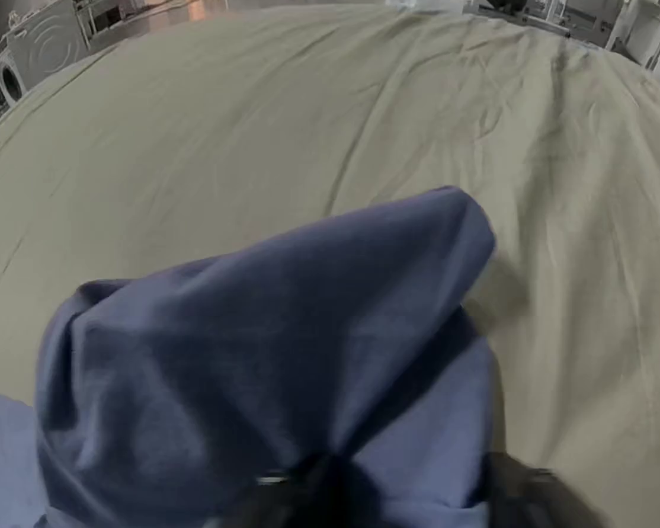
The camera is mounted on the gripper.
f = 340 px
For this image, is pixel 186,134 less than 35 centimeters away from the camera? yes
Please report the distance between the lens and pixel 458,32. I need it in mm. 329 millimeters
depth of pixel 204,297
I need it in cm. 9.5 centimeters
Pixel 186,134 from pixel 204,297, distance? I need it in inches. 6.9 inches
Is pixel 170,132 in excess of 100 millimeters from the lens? yes
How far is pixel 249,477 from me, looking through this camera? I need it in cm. 9.3 centimeters
